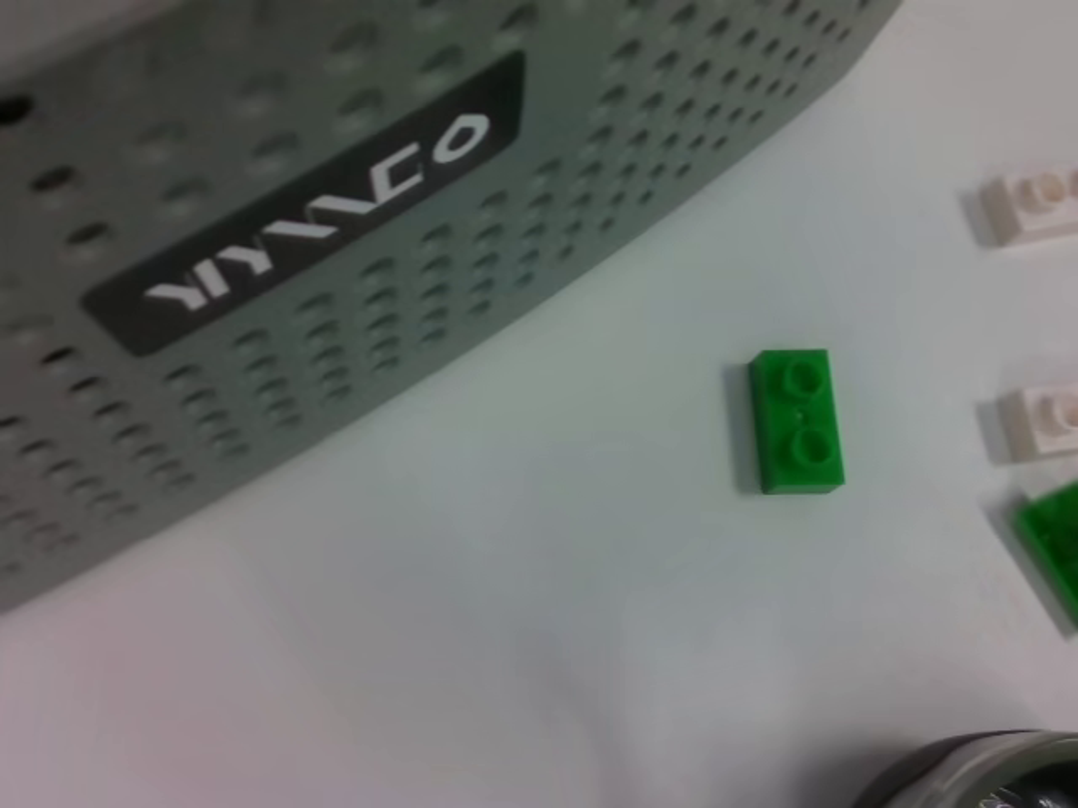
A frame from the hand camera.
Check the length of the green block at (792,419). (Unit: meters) 0.033 meters
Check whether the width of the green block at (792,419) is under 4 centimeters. Yep
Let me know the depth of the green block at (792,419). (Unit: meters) 0.233 meters
